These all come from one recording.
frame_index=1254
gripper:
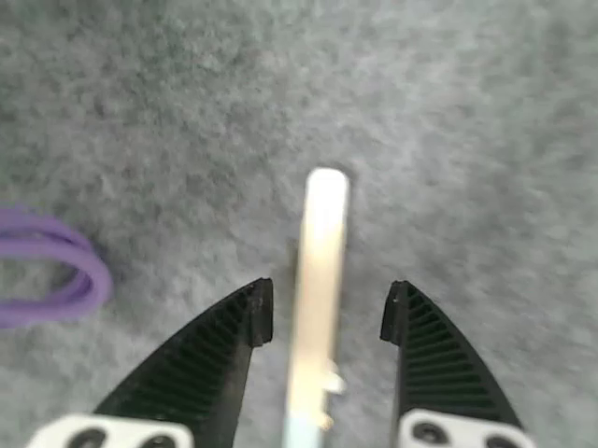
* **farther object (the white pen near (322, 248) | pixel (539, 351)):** Pixel (539, 351)
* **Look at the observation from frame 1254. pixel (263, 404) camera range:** 15cm
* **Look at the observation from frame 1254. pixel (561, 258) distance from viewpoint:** 14cm
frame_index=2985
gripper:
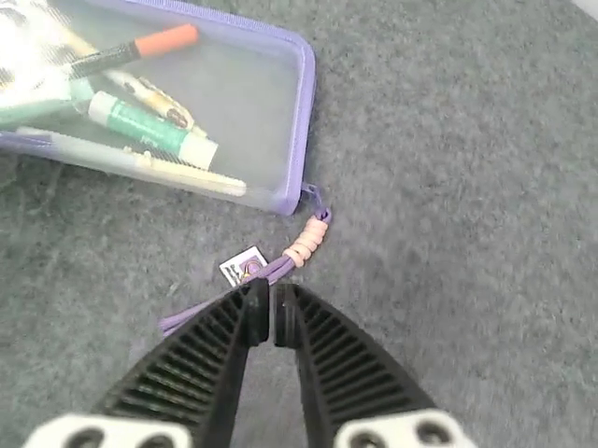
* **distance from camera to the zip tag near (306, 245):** 30cm
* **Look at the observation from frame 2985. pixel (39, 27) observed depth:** 27cm
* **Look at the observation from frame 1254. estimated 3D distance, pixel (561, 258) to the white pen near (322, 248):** 8cm
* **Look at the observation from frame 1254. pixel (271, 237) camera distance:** 13cm
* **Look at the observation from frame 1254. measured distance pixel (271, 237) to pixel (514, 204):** 8cm
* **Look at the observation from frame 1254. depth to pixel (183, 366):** 9cm
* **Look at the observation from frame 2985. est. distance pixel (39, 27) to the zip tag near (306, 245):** 23cm
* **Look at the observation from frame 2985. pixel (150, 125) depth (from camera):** 28cm
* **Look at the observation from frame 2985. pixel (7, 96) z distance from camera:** 26cm
